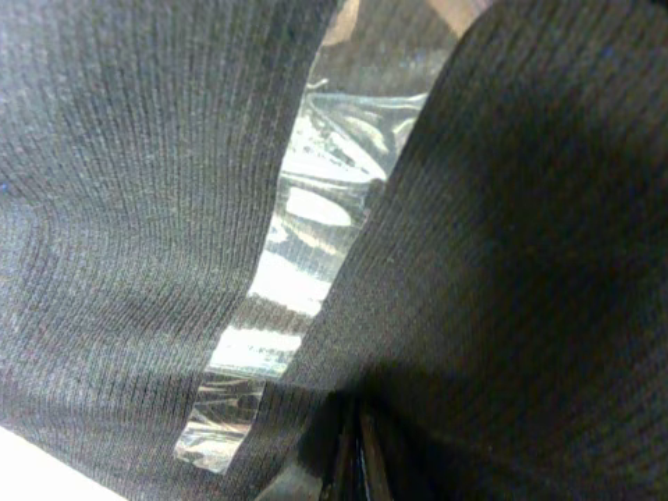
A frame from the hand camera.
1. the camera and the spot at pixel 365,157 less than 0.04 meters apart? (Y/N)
N
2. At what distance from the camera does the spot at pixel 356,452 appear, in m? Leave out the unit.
0.073
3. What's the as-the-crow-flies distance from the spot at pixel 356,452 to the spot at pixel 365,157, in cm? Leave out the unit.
5.2
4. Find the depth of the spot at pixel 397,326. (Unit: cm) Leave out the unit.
9.1
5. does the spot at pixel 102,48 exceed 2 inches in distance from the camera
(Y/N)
Y
